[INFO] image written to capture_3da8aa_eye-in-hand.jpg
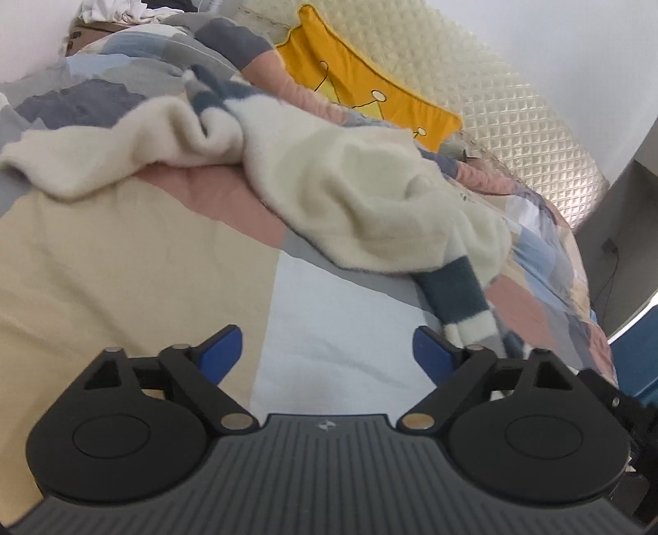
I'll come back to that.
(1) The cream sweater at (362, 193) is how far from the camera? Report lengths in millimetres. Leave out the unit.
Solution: 353
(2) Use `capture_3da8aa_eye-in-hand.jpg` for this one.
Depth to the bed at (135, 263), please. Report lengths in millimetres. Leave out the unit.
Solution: 192
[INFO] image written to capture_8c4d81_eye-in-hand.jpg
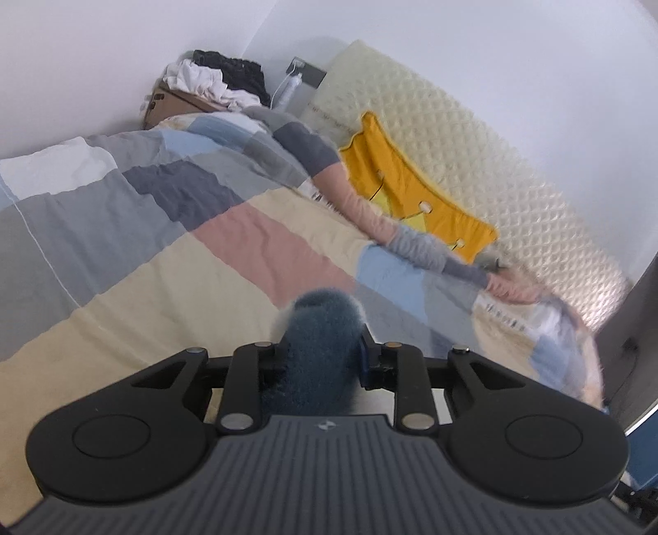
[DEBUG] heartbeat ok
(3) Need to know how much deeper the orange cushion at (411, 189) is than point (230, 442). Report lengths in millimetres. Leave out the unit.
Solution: 953
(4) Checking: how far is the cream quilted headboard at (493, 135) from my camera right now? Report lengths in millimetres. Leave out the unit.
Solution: 1018
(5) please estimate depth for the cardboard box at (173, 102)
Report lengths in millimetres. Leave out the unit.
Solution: 892
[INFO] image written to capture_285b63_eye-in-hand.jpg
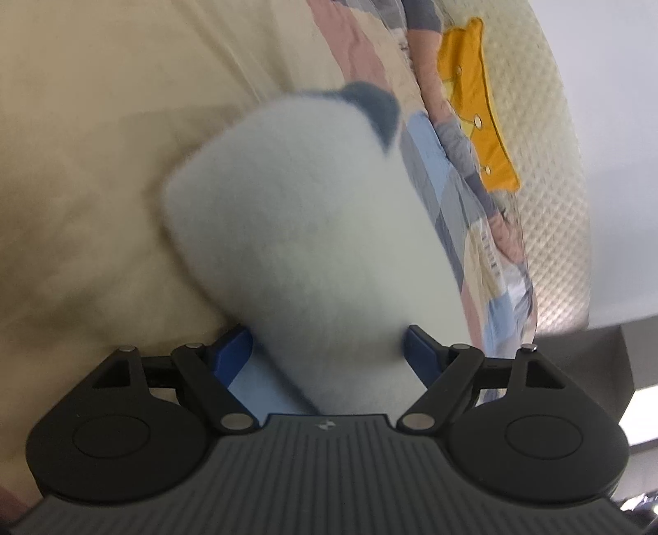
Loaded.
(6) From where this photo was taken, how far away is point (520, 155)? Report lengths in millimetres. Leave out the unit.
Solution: 1002
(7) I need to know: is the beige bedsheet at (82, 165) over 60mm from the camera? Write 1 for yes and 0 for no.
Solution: 1
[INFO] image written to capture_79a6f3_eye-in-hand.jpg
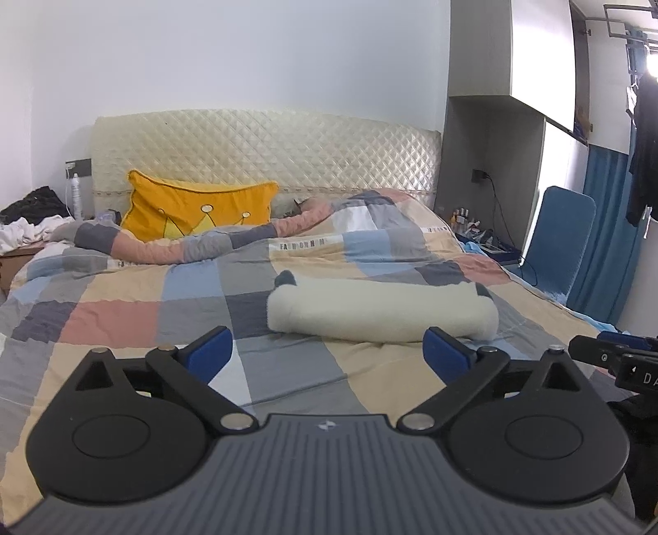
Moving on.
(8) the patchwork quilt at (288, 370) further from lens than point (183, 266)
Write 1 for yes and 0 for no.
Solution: 0
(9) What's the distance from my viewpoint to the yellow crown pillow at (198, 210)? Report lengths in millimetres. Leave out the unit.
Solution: 1139
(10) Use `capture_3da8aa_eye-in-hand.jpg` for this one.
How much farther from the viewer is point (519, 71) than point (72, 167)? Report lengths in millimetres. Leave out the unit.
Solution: 732
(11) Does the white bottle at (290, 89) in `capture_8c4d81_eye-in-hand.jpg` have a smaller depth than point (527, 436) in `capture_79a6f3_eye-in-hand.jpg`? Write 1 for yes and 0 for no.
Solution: 0
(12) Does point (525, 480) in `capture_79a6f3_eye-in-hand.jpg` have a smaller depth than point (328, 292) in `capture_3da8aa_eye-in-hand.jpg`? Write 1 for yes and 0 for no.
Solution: 1
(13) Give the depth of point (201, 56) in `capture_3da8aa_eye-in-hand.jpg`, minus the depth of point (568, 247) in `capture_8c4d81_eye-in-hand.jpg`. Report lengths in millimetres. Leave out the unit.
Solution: -576
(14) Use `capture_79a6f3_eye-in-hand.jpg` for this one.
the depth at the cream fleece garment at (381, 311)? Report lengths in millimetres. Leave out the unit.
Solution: 599
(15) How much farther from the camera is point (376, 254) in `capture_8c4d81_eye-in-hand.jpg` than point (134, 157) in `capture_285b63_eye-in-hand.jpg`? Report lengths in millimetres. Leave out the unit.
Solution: 580
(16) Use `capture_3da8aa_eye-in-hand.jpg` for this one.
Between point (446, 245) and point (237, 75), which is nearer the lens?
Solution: point (446, 245)
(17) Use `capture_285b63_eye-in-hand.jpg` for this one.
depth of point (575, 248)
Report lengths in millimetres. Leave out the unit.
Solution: 1084
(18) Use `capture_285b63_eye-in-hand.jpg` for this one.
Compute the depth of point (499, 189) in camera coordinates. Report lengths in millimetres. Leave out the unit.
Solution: 991
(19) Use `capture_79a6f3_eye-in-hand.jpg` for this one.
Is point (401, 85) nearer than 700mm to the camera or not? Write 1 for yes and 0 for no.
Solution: 0
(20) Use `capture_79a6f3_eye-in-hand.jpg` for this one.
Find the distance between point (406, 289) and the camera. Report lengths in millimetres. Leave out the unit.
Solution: 679
